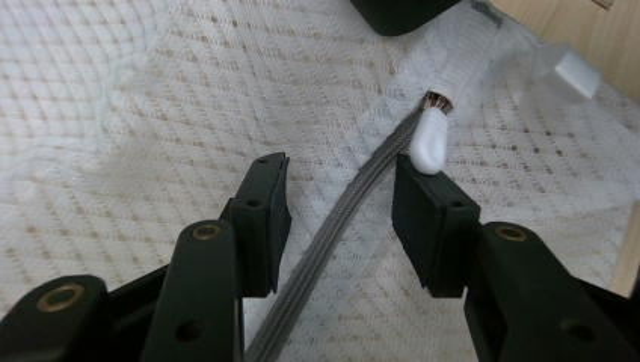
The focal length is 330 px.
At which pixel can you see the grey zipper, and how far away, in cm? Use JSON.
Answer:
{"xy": [331, 225], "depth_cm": 11.2}

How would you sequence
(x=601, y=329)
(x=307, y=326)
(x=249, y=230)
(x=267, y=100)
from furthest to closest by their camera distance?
(x=267, y=100) > (x=307, y=326) > (x=249, y=230) > (x=601, y=329)

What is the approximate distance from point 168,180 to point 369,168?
6.8cm

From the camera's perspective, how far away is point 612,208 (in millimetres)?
131

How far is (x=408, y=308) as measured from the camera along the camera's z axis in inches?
4.32

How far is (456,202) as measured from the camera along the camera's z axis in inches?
2.97

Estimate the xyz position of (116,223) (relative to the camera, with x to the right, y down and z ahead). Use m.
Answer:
(-0.063, 0.014, 0.101)

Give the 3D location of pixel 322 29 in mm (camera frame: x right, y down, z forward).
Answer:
(2, -60, 130)

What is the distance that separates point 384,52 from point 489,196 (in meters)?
0.070

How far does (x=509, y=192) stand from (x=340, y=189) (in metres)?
0.067

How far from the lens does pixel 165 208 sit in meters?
0.106

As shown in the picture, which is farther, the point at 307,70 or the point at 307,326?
the point at 307,70

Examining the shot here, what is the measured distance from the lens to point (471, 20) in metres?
0.133

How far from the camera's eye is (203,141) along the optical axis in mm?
114

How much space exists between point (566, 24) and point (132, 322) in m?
0.215

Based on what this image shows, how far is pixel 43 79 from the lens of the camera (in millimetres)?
112

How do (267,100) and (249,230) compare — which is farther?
(267,100)

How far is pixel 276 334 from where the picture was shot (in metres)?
0.101
